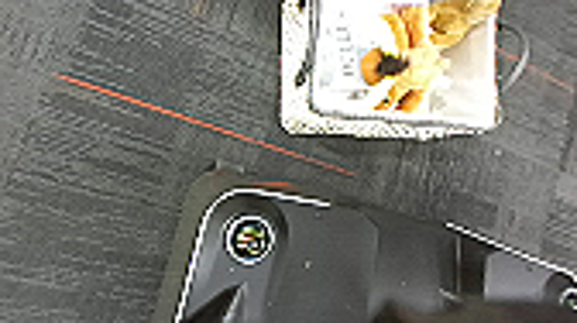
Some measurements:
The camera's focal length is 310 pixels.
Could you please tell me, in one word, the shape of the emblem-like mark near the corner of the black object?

Round

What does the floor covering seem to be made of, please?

Grey carpet

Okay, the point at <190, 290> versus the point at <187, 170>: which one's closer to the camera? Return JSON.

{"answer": "point at <190, 290>"}

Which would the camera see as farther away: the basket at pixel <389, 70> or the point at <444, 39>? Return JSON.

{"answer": "point at <444, 39>"}

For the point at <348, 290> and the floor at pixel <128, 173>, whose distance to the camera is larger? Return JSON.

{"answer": "floor at pixel <128, 173>"}

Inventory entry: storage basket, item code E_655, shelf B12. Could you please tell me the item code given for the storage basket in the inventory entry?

The item code for the storage basket is E_655.

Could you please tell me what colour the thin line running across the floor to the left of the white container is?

The thin line is orange-red.

